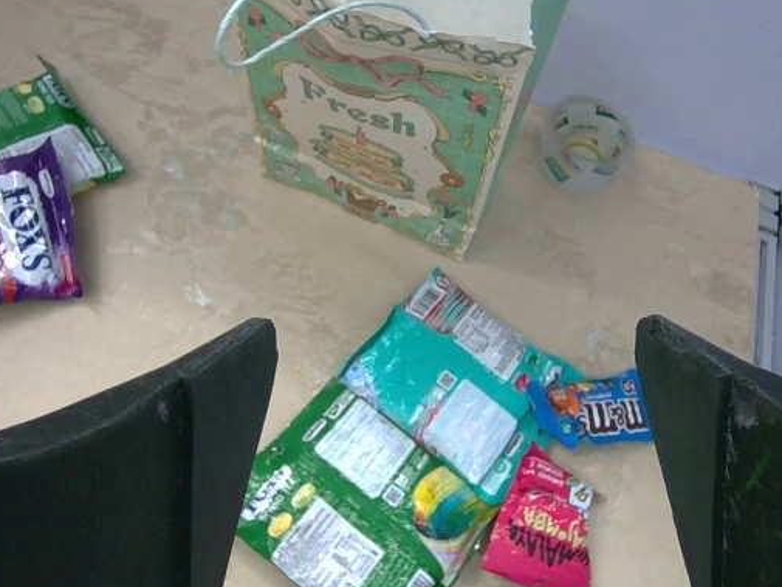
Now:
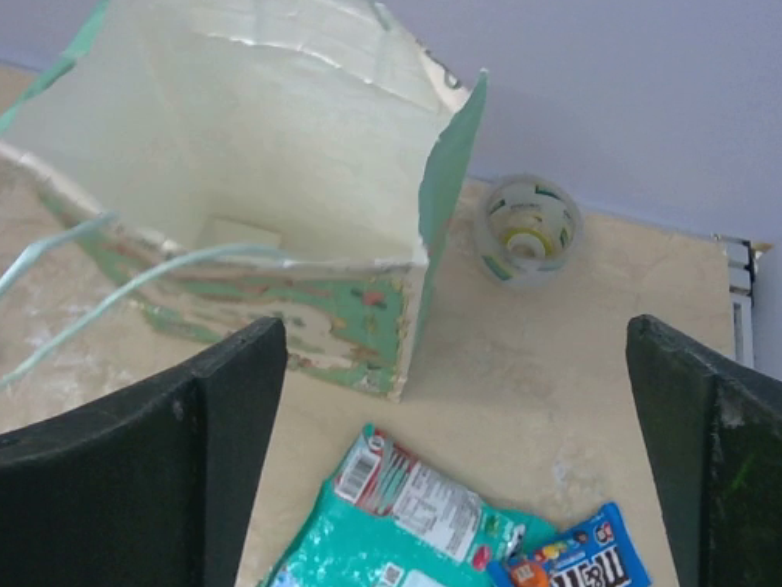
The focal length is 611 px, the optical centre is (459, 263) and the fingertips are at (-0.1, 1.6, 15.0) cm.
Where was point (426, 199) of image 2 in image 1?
[534, 16]
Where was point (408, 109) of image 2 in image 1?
out of view
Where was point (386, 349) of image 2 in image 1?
[471, 175]
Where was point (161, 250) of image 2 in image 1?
[322, 0]
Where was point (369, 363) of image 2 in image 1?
[447, 207]
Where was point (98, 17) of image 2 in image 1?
out of view
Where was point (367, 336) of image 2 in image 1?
[461, 155]
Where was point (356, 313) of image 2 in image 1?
[460, 121]
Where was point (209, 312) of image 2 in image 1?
[336, 121]
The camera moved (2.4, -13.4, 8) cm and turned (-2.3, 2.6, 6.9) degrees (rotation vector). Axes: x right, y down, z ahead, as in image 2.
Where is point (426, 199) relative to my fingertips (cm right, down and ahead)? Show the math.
In image 1: (534, 16)
Lens distortion: small
Corrected for the turn = (534, 16) rotated by (2.3, -2.6, -6.9) degrees = (475, -18)
Parallax in y = -18 − 199 = -217 px
Pixels from centre = -18 − 263 = -281 px
Depth = (focal length × move down − pixels from centre × move ahead) / parallax = (611 × (-13.4) − (-281) × 8) / (-217) = (-8187.4 − (-2248)) / (-217) = -5939.4 / (-217) = 27.4 cm
Right of the camera = (x − centre x) × depth / focal length = (426 − 459) × 27.4 / 611 = -1.5 cm
Down from the camera = (y − centre y) × depth / focal length = (199 − 263) × 27.4 / 611 = -2.9 cm
From the fingertips = (right, down, depth) − fingertips = (-1.5, -2.9, 27.4) − (-0.1, 1.6, 15.0) = (-1.4, -4.5, 12.4) cm
Between the fingers? no
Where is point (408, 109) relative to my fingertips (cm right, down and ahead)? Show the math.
In image 1: out of view, so can't triangulate
Depth by eye ≈ 35.4 cm
Right of the camera = (x − centre x) × depth / focal length = (408 − 459) × 35.4 / 611 = -3.0 cm
Down from the camera = (y − centre y) × depth / focal length = (109 − 263) × 35.4 / 611 = -8.9 cm
From the fingertips = (right, down, depth) − fingertips = (-3.0, -8.9, 35.4) − (-0.1, 1.6, 15.0) = (-2.9, -10.5, 20.4) cm
Between the fingers? no
